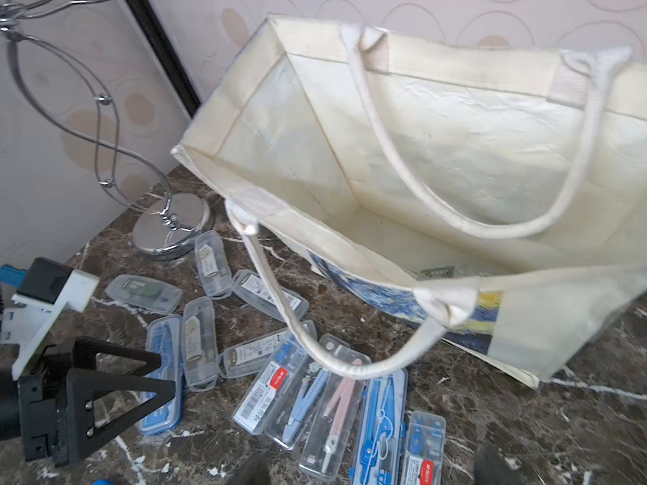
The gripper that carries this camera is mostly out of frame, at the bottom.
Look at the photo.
- the canvas bag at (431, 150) forward distance from tips along the tool axis (millimetres): 311
- the canvas bag horizontal offset from tool tip (millimetres; count right as positive): +63
- the canvas bag vert. offset from the gripper's centerline, wrist cam (millimetres; count down as positive): -52
